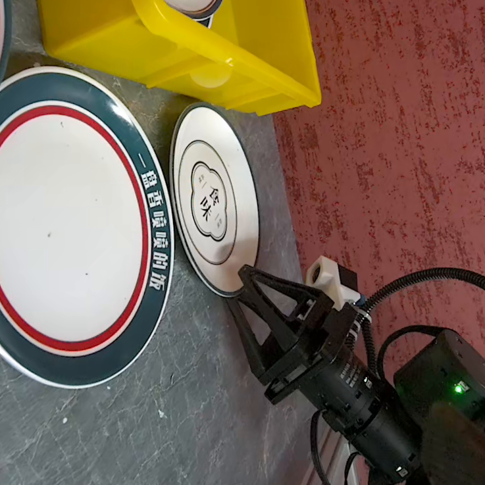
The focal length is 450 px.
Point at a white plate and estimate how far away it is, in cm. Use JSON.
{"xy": [60, 218], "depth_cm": 27.7}
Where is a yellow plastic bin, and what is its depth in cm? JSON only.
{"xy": [244, 64], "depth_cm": 34.4}
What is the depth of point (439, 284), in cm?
66.2
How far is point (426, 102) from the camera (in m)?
0.659
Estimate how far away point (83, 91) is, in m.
0.299
